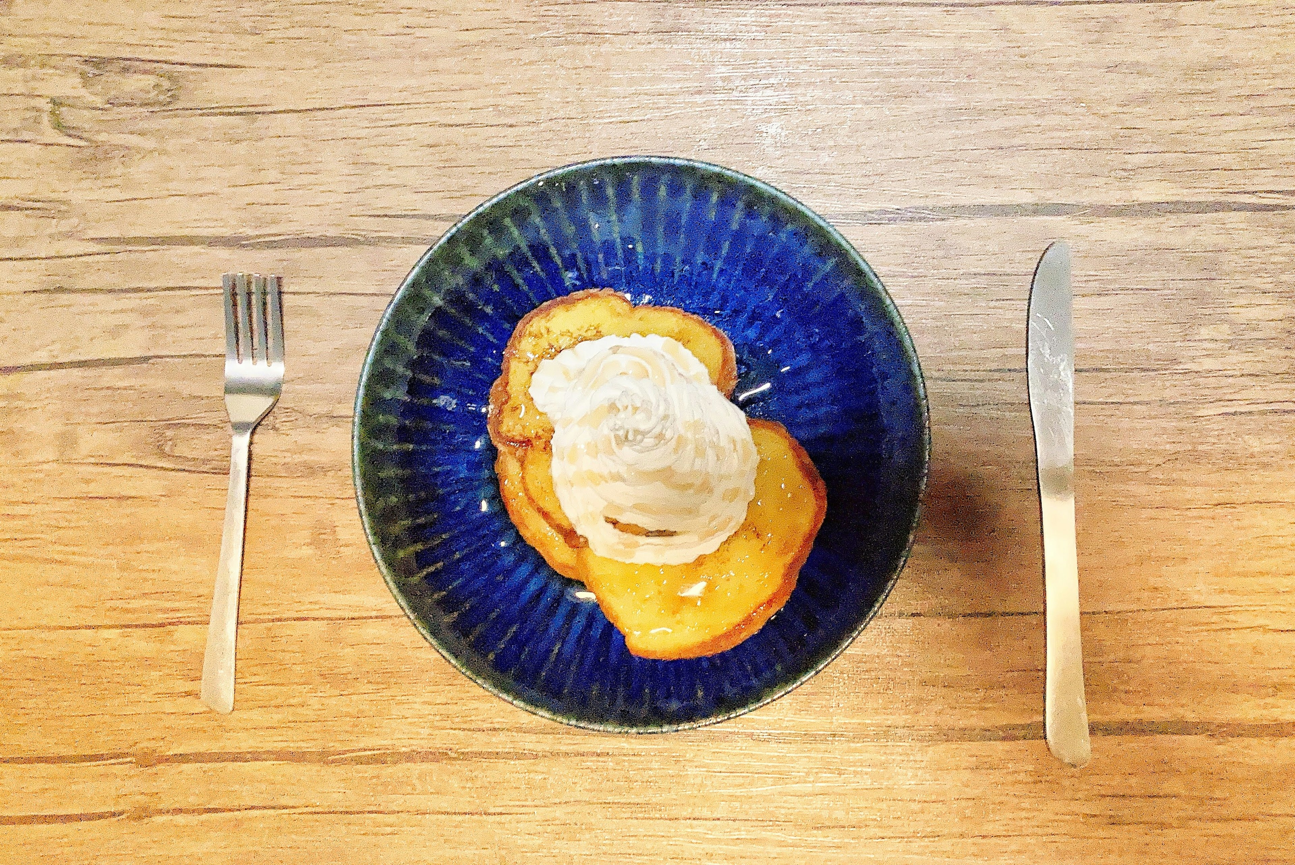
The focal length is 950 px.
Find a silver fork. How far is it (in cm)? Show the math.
Location: (245, 417)
Opposite edges: (218, 709), (257, 274)
Size in pixels = √((257 − 218)² + (709 − 274)²) = 437 px
Actual size ≈ 18.7 cm
Distance = focal length × actual size ÷ size in pixels = 950 × 18.7 ÷ 437 = 40.7 cm
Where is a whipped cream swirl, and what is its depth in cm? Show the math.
Location: (644, 448)
Opposite edges: (576, 345), (711, 552)
Size in pixels = √((711 − 576)² + (552 − 345)²) = 247 px
Actual size ≈ 9.1 cm
Distance = focal length × actual size ÷ size in pixels = 950 × 9.1 ÷ 247 = 35.0 cm
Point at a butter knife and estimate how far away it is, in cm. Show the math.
Location: (1057, 497)
Opposite edges: (1049, 249), (1072, 766)
Size in pixels = √((1072 − 1049)² + (766 − 249)²) = 518 px
Actual size ≈ 21.6 cm
Distance = focal length × actual size ÷ size in pixels = 950 × 21.6 ÷ 518 = 39.6 cm
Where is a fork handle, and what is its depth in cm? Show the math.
Location: (228, 587)
Opposite edges: (215, 709), (243, 431)
Size in pixels = √((243 − 215)² + (709 − 431)²) = 279 px
Actual size ≈ 12.0 cm
Distance = focal length × actual size ÷ size in pixels = 950 × 12.0 ÷ 279 = 40.9 cm
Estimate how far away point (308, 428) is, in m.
0.408
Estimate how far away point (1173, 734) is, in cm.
41.3
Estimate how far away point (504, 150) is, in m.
0.415
